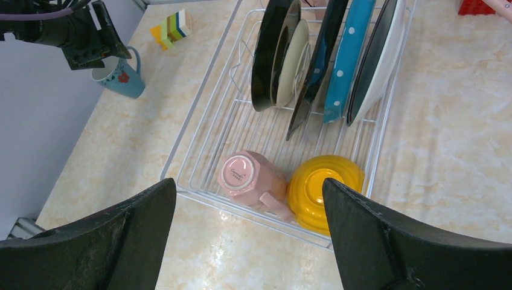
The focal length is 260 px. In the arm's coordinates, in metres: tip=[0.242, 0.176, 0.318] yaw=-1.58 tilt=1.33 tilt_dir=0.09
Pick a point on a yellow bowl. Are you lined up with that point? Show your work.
Yellow bowl: at (326, 166)
Going straight down, the gripper lands at: (320, 239)
Error right in the image ≈ 0.027 m
Error up in the image ≈ 0.092 m
Image right, in the arm's axes = (cos(yaw), sin(yaw)) = (cos(-1.58), sin(-1.58)) = (-0.009, -1.000)
Image up, in the arm's axes = (-sin(yaw), cos(yaw)) = (1.000, -0.009)
Move = error right * image right + error up * image up = 0.027 * (-0.009, -1.000) + 0.092 * (1.000, -0.009) = (0.092, -0.028) m
Goal = tip + move = (0.242, 0.176) + (0.092, -0.028) = (0.334, 0.148) m
Length of the move = sqrt(0.092^2 + (-0.028)^2) = 0.096 m
Lined up (within 0.02 m)? 0.096 >= 0.02, so no
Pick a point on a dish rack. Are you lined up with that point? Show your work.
Dish rack: at (235, 129)
Going straight down, the gripper lands at: (320, 239)
Error right in the image ≈ -0.149 m
Error up in the image ≈ 0.218 m
Image right, in the arm's axes = (cos(yaw), sin(yaw)) = (cos(-1.58), sin(-1.58)) = (-0.009, -1.000)
Image up, in the arm's axes = (-sin(yaw), cos(yaw)) = (1.000, -0.009)
Move = error right * image right + error up * image up = -0.149 * (-0.009, -1.000) + 0.218 * (1.000, -0.009) = (0.219, 0.147) m
Goal = tip + move = (0.242, 0.176) + (0.219, 0.147) = (0.461, 0.323) m
Length of the move = sqrt(0.219^2 + 0.147^2) = 0.264 m
Lined up (within 0.02 m)? 0.264 >= 0.02, so no
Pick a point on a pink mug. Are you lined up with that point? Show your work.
Pink mug: at (251, 179)
Going straight down, the gripper lands at: (320, 239)
Error right in the image ≈ -0.064 m
Error up in the image ≈ 0.061 m
Image right, in the arm's axes = (cos(yaw), sin(yaw)) = (cos(-1.58), sin(-1.58)) = (-0.009, -1.000)
Image up, in the arm's axes = (-sin(yaw), cos(yaw)) = (1.000, -0.009)
Move = error right * image right + error up * image up = -0.064 * (-0.009, -1.000) + 0.061 * (1.000, -0.009) = (0.062, 0.063) m
Goal = tip + move = (0.242, 0.176) + (0.062, 0.063) = (0.304, 0.239) m
Length of the move = sqrt(0.062^2 + 0.063^2) = 0.088 m
Lined up (within 0.02 m)? 0.088 >= 0.02, so no
